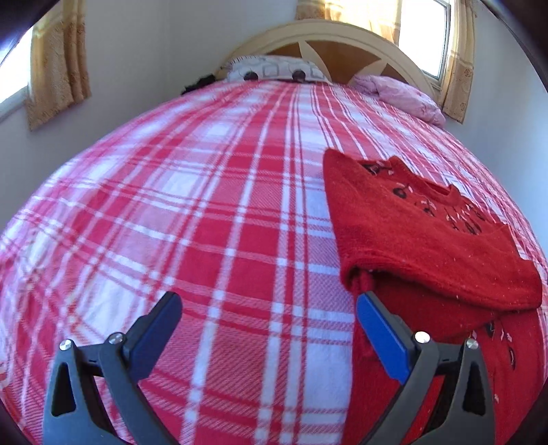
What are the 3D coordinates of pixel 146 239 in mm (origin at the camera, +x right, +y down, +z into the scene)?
(-110, 5, 167)

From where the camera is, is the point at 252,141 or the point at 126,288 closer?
the point at 126,288

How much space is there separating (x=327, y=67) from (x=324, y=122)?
4.154 ft

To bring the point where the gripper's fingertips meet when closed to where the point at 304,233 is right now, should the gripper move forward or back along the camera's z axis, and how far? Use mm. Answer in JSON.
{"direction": "forward", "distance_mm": 53}

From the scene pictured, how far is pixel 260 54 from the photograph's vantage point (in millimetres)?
1151

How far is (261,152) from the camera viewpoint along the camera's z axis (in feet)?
0.929

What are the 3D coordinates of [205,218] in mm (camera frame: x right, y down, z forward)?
(-59, -14, 191)

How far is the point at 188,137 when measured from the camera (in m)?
0.318

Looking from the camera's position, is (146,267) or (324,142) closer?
(146,267)

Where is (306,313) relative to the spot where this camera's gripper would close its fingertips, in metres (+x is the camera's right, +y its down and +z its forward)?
(0.026, 0.019, 0.003)

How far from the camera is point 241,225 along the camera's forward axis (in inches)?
7.34

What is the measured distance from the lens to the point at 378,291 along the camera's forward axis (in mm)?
124

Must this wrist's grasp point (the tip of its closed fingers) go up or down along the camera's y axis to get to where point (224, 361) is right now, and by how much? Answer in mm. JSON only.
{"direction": "down", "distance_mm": 43}

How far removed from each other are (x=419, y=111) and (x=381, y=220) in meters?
1.262

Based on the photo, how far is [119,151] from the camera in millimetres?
289

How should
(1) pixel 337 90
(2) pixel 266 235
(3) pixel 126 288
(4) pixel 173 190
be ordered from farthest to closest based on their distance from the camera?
(1) pixel 337 90
(4) pixel 173 190
(2) pixel 266 235
(3) pixel 126 288

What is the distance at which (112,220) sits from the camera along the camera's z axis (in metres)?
0.178

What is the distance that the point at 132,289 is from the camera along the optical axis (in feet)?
0.434

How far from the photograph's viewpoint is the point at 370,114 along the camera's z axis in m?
0.581

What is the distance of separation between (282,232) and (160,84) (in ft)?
6.257

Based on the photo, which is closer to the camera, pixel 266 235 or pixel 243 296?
pixel 243 296

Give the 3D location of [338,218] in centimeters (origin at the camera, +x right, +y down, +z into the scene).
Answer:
(5.8, -1.2, 16.3)

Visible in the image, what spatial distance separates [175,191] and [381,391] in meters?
0.260

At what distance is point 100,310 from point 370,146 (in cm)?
44.6

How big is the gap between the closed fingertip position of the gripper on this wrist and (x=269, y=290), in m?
0.015

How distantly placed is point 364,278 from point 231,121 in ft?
1.271

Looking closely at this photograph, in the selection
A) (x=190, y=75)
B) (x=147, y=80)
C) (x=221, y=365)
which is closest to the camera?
(x=221, y=365)
